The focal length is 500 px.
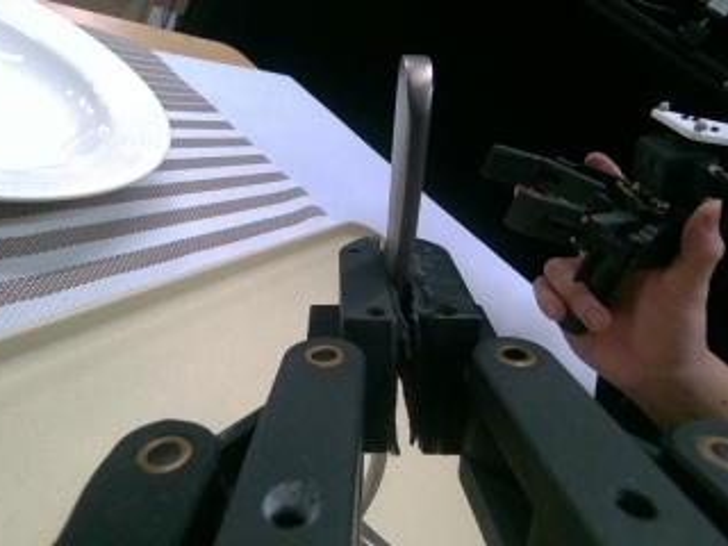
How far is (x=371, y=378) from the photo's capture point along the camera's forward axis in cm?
8.4

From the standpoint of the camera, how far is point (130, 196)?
0.270 m

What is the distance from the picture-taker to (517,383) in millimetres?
68

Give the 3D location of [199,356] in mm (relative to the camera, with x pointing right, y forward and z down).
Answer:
(-73, 214, 37)

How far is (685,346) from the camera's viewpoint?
33.2cm

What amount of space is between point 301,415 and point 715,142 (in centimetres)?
33.4

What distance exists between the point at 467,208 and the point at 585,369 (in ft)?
2.780

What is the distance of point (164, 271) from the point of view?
0.796 ft

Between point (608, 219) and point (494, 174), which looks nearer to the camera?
point (608, 219)

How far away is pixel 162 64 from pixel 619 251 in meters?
0.398

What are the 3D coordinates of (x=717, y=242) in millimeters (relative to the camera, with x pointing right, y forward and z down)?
(201, 289, -18)

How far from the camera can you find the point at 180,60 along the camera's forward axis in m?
0.465

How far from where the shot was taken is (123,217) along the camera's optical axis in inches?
10.00

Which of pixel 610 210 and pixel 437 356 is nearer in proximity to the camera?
pixel 437 356

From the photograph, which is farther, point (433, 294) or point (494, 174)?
point (494, 174)

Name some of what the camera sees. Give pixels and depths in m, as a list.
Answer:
- handle (410, 160): 0.084 m

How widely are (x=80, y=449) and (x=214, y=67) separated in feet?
1.470

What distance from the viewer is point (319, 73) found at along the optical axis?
134.2cm
